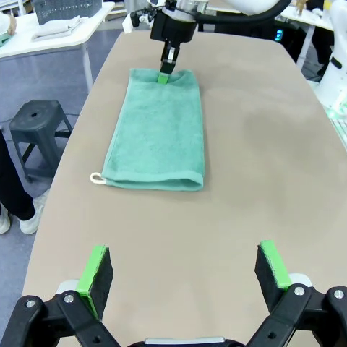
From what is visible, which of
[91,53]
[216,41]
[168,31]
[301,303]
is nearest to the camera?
[301,303]

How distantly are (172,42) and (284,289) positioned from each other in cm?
52.0

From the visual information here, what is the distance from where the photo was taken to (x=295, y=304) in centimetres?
8.2

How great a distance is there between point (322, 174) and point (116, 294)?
0.428 m

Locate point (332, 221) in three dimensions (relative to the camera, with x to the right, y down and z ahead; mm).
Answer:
(275, 83, 392)

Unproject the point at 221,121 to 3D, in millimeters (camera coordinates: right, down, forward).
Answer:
(101, -111, 541)

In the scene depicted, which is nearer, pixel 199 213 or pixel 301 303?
pixel 301 303

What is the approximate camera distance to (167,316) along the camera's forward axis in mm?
301

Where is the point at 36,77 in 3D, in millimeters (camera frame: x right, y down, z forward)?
(-1412, -983, 2319)

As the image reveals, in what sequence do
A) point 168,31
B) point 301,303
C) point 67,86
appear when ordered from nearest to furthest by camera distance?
point 301,303, point 168,31, point 67,86

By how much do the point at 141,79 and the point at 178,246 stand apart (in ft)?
1.421

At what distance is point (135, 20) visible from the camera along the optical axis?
0.482 metres

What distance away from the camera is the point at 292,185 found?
0.440m

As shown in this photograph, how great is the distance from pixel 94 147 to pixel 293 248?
392mm

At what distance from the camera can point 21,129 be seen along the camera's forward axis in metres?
1.209

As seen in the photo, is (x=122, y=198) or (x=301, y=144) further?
(x=301, y=144)

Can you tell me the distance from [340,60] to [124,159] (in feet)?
2.507

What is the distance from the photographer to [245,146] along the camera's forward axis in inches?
19.55

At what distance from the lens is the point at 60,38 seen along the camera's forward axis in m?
0.862

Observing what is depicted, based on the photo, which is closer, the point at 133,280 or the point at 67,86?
the point at 133,280

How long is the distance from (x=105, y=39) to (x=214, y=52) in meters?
2.472

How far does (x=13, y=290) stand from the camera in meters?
1.082

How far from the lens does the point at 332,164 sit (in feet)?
1.562
